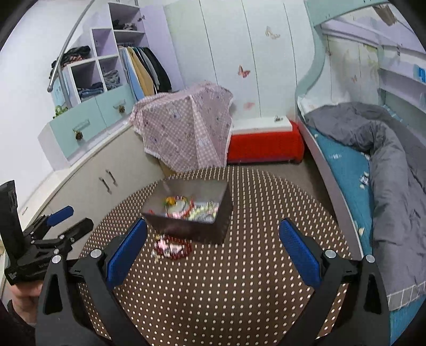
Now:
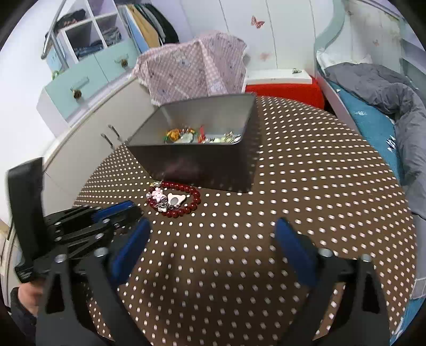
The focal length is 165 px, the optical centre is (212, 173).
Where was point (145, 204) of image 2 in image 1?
[153, 250]
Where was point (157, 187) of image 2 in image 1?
[161, 239]
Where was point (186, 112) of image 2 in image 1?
[181, 186]
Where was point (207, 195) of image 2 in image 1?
[195, 246]
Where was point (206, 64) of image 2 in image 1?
[195, 119]
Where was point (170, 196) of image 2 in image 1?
[171, 246]
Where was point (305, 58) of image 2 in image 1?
[287, 104]
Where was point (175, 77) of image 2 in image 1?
[166, 128]
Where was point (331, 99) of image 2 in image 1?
[310, 144]
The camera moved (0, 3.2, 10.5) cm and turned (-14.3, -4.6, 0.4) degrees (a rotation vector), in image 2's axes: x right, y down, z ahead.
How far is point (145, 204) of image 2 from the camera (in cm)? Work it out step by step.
In image 1: (153, 250)
Lens distortion: too large to triangulate
Estimated depth ≈ 19.9 cm
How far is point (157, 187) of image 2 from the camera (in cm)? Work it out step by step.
In image 1: (161, 239)
Lens distortion: too large to triangulate
Estimated depth ≈ 20.4 cm
